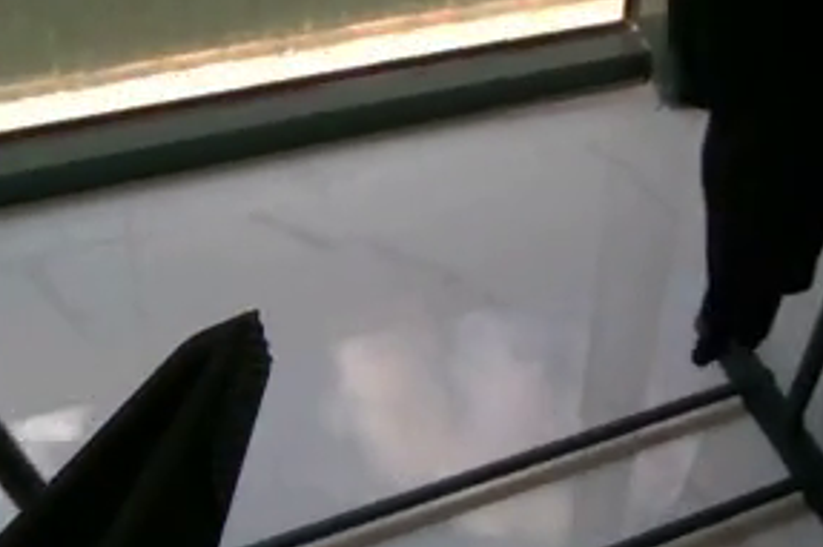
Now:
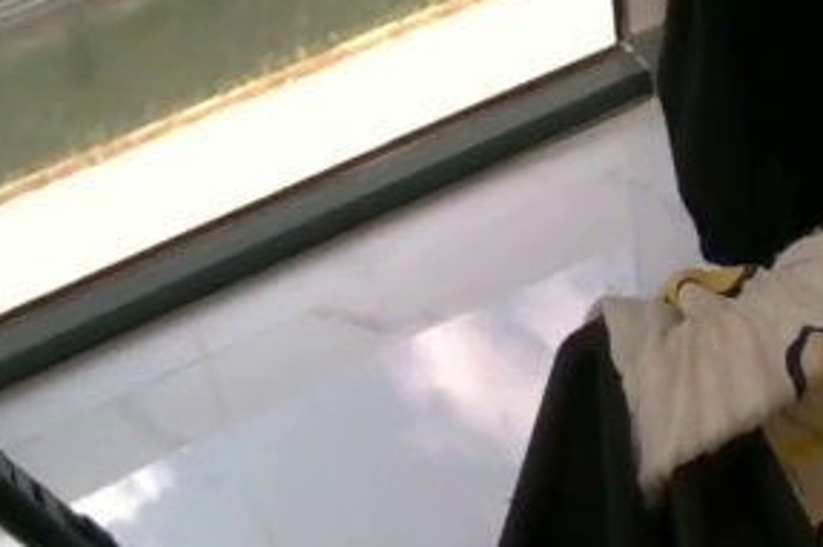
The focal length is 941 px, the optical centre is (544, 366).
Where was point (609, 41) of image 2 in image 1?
[616, 18]
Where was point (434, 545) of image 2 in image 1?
[331, 469]
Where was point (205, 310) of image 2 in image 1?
[142, 192]
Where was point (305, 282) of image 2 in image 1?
[255, 184]
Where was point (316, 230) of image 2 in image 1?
[279, 135]
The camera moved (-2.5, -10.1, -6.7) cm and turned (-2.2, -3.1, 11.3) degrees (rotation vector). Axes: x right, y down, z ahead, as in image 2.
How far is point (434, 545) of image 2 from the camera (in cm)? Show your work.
Match in image 1: (331, 469)
Lens distortion: small
Corrected for the turn = (331, 469) rotated by (2.2, 3.1, -11.3) degrees = (405, 466)
Parallax in y = 466 - 545 = -79 px
Pixels from centre = 466 - 366 = 100 px
Depth = (focal length * move down - pixels from centre * move ahead) / parallax = (941 * (-10.1) - 100 * (-6.7)) / (-79) = (-9504.1 - (-670)) / (-79) = -8834.1 / (-79) = 111.8 cm
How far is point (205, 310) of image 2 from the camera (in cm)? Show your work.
Match in image 1: (142, 192)
Lens distortion: small
Corrected for the turn = (142, 192) rotated by (2.2, 3.1, -11.3) degrees = (169, 235)
Parallax in y = 235 - 310 = -75 px
Pixels from centre = 235 - 366 = -131 px
Depth = (focal length * move down - pixels from centre * move ahead) / parallax = (941 * (-10.1) - (-131) * (-6.7)) / (-75) = (-9504.1 - 877.7) / (-75) = -10381.8 / (-75) = 138.4 cm
